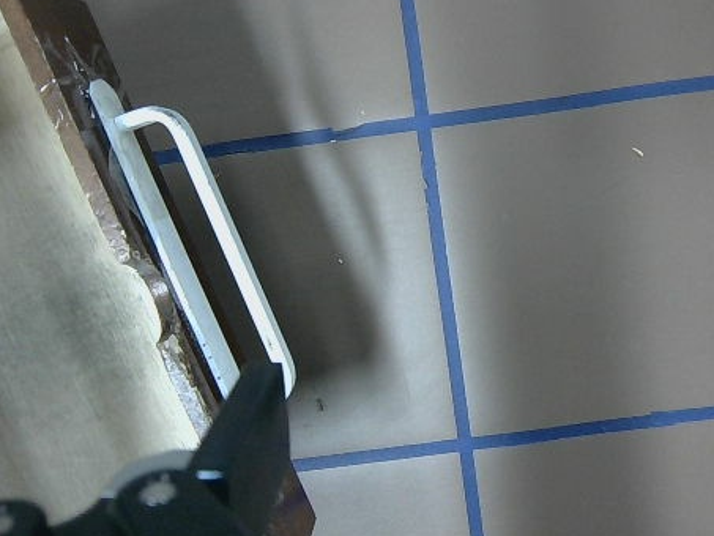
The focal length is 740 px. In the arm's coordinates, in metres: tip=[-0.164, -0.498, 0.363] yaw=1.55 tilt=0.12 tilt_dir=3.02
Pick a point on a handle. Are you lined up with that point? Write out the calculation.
Handle: at (120, 123)
Going straight down, the gripper lands at: (477, 212)
Offset right in the image ≈ -0.177 m
Offset up in the image ≈ 0.060 m
Image right, in the arm's axes = (cos(yaw), sin(yaw)) = (cos(1.55), sin(1.55)) = (0.021, 1.000)
Image up, in the arm's axes = (-sin(yaw), cos(yaw)) = (-1.000, 0.021)
Move = offset right × image right + offset up × image up = -0.177 × (0.021, 1.000) + 0.060 × (-1.000, 0.021) = (-0.064, -0.176) m
New position = tip + move = (-0.164, -0.498) + (-0.064, -0.176) = (-0.228, -0.674) m
Length of the move = √((-0.064)² + (-0.176)²) = 0.187 m
Lined up (within 0.02 m)? 0.187 ≥ 0.02, so no
